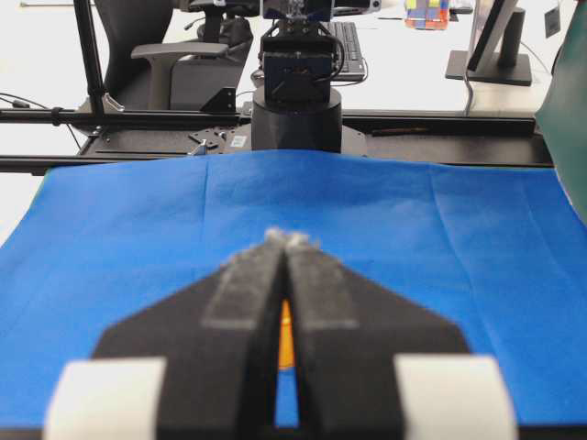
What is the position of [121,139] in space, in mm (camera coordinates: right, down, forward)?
(-262, -138, 928)

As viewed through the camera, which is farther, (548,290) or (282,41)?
(282,41)

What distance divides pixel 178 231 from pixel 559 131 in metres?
0.492

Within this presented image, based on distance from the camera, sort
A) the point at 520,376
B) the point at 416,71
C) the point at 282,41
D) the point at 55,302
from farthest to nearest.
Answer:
the point at 416,71
the point at 282,41
the point at 55,302
the point at 520,376

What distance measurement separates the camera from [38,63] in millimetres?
1981

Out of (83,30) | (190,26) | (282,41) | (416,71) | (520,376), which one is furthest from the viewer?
(190,26)

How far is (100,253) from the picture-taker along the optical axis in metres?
0.655

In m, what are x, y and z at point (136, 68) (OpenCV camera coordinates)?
(-0.435, -0.454, 1.688)

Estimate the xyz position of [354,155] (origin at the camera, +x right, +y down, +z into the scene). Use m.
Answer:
(0.089, -0.101, 0.823)

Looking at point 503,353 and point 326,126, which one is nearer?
point 503,353

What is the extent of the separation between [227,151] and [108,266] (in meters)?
0.288

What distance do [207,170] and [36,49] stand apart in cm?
163.6

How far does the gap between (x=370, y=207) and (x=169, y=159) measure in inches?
11.40

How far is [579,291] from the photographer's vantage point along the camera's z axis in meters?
0.603

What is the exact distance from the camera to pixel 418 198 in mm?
754

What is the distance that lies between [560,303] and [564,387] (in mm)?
114

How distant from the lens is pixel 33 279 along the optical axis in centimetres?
61.4

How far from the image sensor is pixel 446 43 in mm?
1450

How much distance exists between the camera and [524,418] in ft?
1.549

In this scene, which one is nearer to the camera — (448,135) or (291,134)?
(291,134)

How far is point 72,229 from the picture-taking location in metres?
0.694

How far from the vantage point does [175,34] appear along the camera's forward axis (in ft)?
5.796

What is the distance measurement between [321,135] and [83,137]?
41.7 cm
